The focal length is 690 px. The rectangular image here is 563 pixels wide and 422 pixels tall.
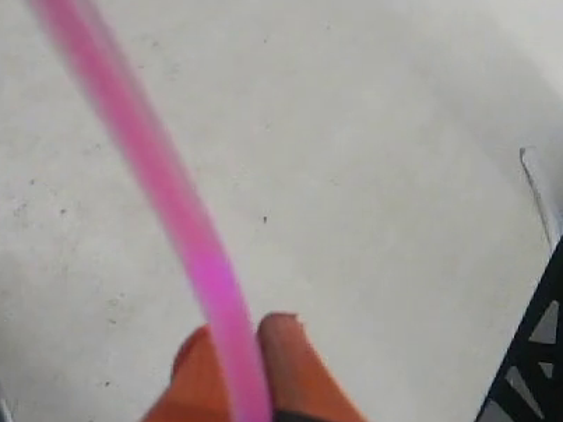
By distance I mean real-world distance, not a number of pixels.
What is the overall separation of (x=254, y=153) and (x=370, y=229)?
0.083 meters

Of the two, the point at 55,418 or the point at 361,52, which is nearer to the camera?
the point at 55,418

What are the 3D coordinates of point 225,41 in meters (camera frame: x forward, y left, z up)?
(0.379, 0.031, 0.095)

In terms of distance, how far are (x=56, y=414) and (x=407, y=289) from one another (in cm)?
20.6

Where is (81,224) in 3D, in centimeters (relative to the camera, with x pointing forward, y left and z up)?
(31.0, 9.1, -0.6)

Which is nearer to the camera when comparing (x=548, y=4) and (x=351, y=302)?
(x=351, y=302)

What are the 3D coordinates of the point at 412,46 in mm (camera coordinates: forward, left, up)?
(460, -87, 110)

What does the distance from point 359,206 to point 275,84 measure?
0.279 feet

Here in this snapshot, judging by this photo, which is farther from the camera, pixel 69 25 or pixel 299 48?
pixel 299 48

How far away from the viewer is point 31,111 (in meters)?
0.310

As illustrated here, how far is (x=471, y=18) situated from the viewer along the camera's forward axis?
1.644ft

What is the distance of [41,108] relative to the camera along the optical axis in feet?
1.028

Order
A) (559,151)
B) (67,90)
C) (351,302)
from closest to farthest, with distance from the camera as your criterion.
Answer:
(67,90), (351,302), (559,151)

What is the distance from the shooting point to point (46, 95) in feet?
1.037

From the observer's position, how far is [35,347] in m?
0.287

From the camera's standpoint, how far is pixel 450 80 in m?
0.471

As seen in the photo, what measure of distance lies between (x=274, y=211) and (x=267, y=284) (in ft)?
0.130

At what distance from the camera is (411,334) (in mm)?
395

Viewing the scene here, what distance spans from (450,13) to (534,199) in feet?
0.466

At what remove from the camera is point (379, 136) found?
16.63 inches

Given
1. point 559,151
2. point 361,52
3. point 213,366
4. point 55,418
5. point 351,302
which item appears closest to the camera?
point 213,366

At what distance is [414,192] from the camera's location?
1.397 feet

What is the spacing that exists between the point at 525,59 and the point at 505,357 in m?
0.225
